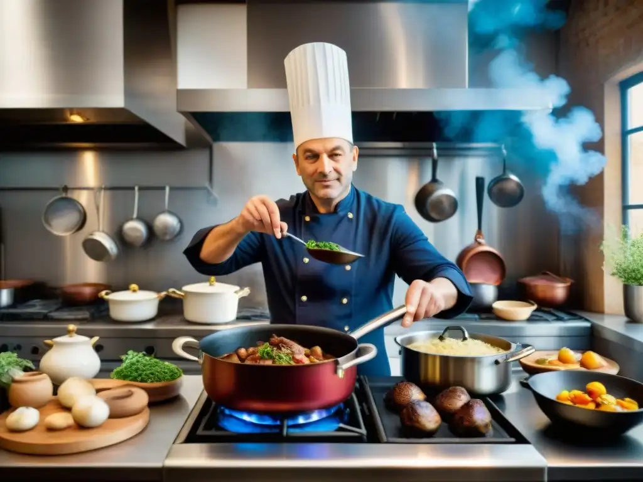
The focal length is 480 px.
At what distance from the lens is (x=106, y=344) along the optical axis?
2672 mm

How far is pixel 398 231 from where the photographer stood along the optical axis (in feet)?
6.33

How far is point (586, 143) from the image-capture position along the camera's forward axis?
3.04m

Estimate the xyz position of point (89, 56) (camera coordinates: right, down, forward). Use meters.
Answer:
(-1.20, -0.96, 2.50)

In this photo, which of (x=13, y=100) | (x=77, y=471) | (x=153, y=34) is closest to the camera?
(x=77, y=471)

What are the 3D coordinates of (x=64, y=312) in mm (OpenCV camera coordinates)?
(-1480, 415, 2783)

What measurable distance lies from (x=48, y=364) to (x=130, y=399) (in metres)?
0.37

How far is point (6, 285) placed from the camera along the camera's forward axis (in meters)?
3.10

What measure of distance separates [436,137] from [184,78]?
1.59 m

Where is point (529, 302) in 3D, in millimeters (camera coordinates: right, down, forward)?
(1285, 382, 2977)

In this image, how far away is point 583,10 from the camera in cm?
306

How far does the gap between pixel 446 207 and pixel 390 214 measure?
1.39 metres

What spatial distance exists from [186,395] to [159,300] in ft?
6.67

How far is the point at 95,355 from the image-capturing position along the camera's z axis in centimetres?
140

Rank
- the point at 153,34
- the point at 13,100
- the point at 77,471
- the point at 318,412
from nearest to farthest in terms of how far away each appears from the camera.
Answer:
the point at 77,471
the point at 318,412
the point at 13,100
the point at 153,34

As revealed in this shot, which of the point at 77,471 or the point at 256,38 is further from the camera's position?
the point at 256,38

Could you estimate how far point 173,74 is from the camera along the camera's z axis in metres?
3.11

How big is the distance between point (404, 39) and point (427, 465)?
8.21 ft

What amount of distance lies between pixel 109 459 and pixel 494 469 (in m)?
0.75

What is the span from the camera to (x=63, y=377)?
1.32m

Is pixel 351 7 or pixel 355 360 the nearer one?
pixel 355 360

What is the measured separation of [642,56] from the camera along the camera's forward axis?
2.52m
